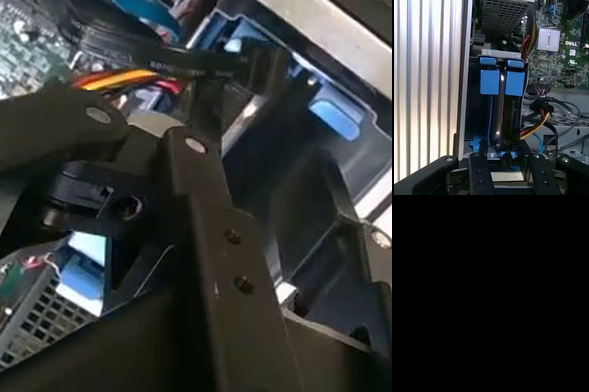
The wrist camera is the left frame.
Question: Under 10 cm from the camera, the linkage at column 240, row 292?
[A] No
[B] Yes
Answer: B

Question: Say the depth of the spot at pixel column 132, row 45.
[A] 10 cm
[B] 16 cm
Answer: B

Question: Report the depth value at the spot at pixel column 251, row 314.
[A] 2 cm
[B] 3 cm
[C] 5 cm
[D] 8 cm
Answer: D

Question: Okay, the spot at pixel column 373, row 108 versus the spot at pixel column 117, row 272: which one's closer to the camera?
[A] the spot at pixel column 373, row 108
[B] the spot at pixel column 117, row 272
Answer: B

Question: Compute the depth of the spot at pixel column 109, row 108 in camera coordinates.
[A] 11 cm
[B] 22 cm
[C] 3 cm
[D] 6 cm
Answer: A

Question: what's the real distance the linkage at column 240, row 292 to the spot at pixel column 109, row 108
[A] 3 cm
[B] 5 cm
[C] 2 cm
[D] 1 cm
Answer: B

